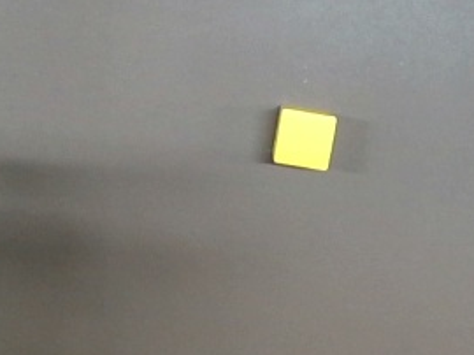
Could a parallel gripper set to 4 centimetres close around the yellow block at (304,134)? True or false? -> False
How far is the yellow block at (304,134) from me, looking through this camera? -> 61.4 centimetres
